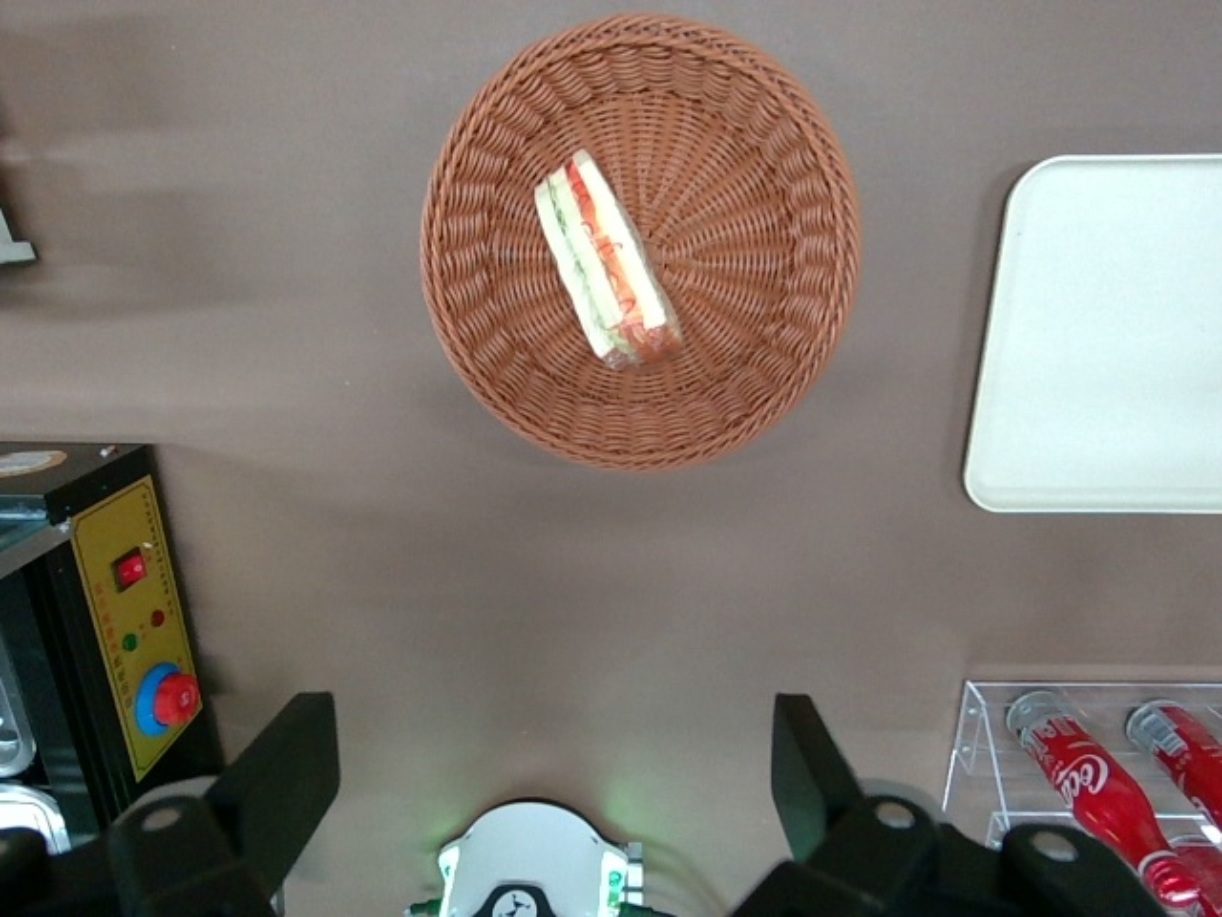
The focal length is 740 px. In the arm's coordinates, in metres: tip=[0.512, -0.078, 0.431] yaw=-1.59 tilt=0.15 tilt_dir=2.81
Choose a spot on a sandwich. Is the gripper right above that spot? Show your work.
Sandwich: at (602, 258)
Where the gripper would land: (621, 367)
Offset right in the picture ~ -0.009 m
Offset up in the picture ~ 0.083 m
Picture right, in the arm's axes = (cos(yaw), sin(yaw)) = (cos(-1.59), sin(-1.59)) = (-0.019, -1.000)
Picture up, in the arm's axes = (-sin(yaw), cos(yaw)) = (1.000, -0.019)
Move = offset right * picture right + offset up * picture up = -0.009 * (-0.019, -1.000) + 0.083 * (1.000, -0.019) = (0.083, 0.007) m
New position = tip + move = (0.512, -0.078) + (0.083, 0.007) = (0.595, -0.071) m
Length of the move = sqrt(0.083**2 + 0.007**2) = 0.083 m
Lined up (within 0.02 m)? 0.083 >= 0.02, so no
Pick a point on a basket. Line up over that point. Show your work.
Basket: at (745, 346)
Where the gripper would land: (621, 367)
Offset right in the picture ~ 0.093 m
Offset up in the picture ~ 0.016 m
Picture right, in the arm's axes = (cos(yaw), sin(yaw)) = (cos(-1.59), sin(-1.59)) = (-0.019, -1.000)
Picture up, in the arm's axes = (-sin(yaw), cos(yaw)) = (1.000, -0.019)
Move = offset right * picture right + offset up * picture up = 0.093 * (-0.019, -1.000) + 0.016 * (1.000, -0.019) = (0.014, -0.093) m
New position = tip + move = (0.512, -0.078) + (0.014, -0.093) = (0.526, -0.171) m
Length of the move = sqrt(0.014**2 + (-0.093)**2) = 0.094 m
Lined up to begin with (within 0.02 m)? 0.094 >= 0.02, so no
